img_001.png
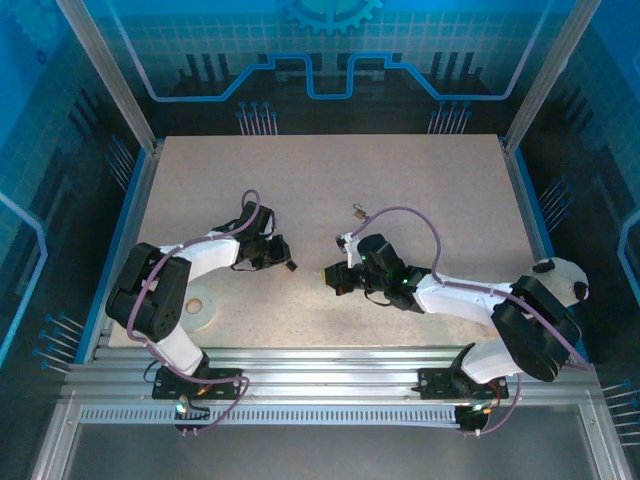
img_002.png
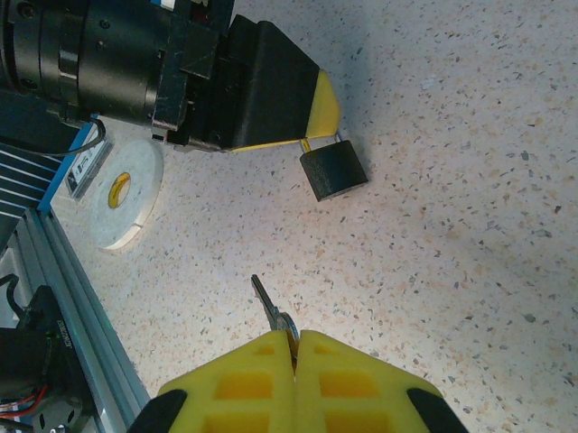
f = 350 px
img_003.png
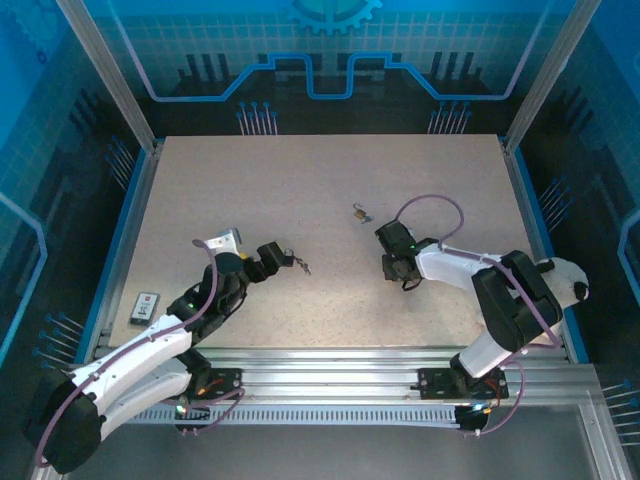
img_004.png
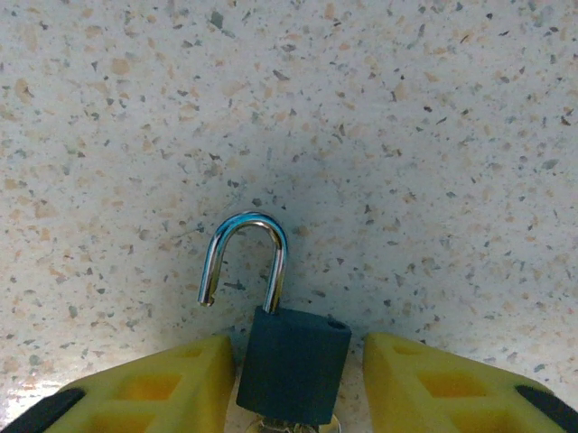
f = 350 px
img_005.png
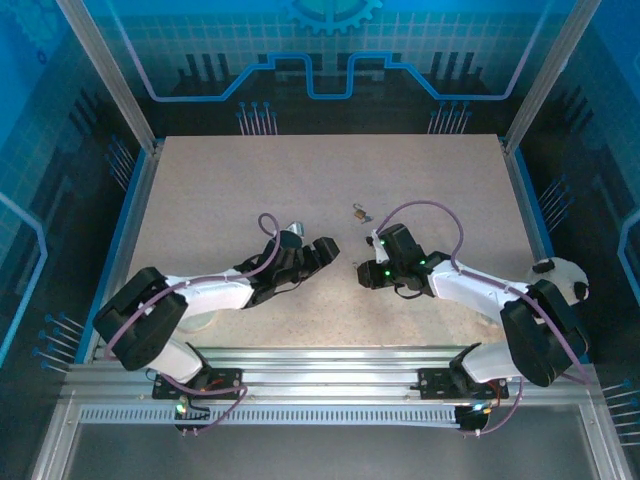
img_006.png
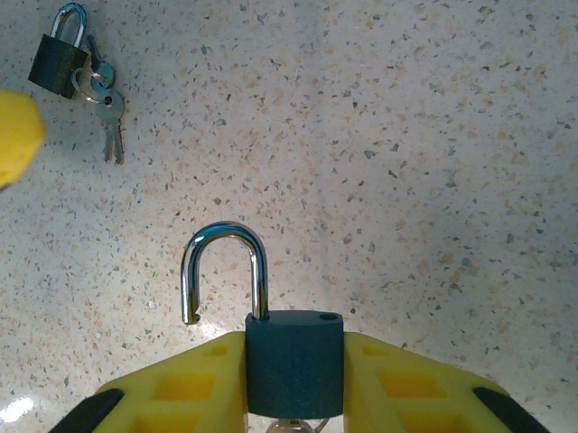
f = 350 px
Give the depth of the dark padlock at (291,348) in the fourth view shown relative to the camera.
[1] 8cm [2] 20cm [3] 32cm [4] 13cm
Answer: [1] 8cm
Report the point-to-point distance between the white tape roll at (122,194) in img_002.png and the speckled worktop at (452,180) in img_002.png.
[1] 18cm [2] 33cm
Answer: [2] 33cm
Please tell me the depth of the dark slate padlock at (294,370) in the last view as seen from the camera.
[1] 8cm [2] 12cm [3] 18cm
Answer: [1] 8cm
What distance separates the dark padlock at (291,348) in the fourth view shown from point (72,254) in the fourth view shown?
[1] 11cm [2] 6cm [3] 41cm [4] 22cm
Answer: [2] 6cm
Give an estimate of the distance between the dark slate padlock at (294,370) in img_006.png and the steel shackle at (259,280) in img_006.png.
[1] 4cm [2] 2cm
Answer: [2] 2cm
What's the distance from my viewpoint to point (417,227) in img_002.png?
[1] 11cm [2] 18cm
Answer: [2] 18cm
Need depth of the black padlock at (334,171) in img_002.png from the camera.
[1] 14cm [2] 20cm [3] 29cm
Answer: [2] 20cm
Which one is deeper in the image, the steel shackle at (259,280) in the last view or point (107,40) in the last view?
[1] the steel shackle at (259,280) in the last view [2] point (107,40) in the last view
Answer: [2] point (107,40) in the last view
